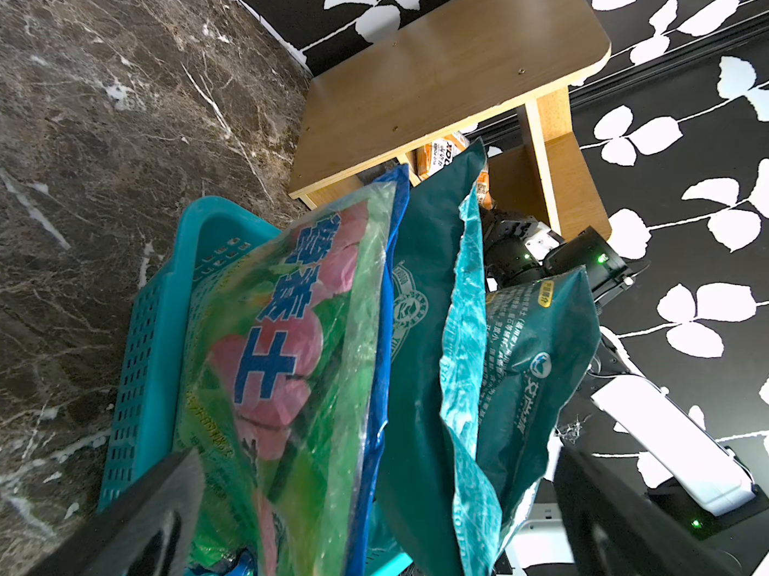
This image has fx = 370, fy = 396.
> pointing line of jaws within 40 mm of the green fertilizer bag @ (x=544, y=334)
nope
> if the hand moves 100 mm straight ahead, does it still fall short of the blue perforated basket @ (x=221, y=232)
yep
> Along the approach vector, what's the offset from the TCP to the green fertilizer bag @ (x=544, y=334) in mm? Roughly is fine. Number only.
98
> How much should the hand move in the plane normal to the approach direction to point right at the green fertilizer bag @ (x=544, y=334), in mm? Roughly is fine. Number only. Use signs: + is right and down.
89, 35
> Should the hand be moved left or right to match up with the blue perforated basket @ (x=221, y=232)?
left
